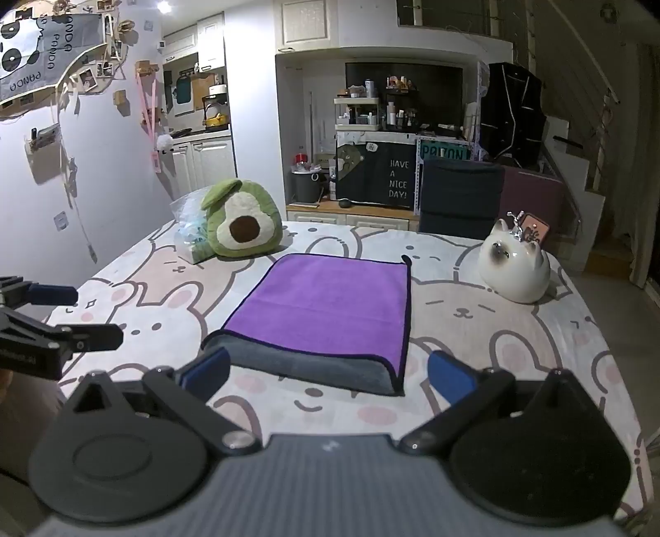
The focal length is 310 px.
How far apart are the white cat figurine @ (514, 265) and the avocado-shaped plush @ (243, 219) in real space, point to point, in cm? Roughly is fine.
around 57cm
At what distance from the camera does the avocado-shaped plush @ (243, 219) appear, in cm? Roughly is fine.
around 66cm
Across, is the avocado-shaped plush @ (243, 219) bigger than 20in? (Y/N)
N
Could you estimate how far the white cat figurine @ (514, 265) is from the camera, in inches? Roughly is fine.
around 19in
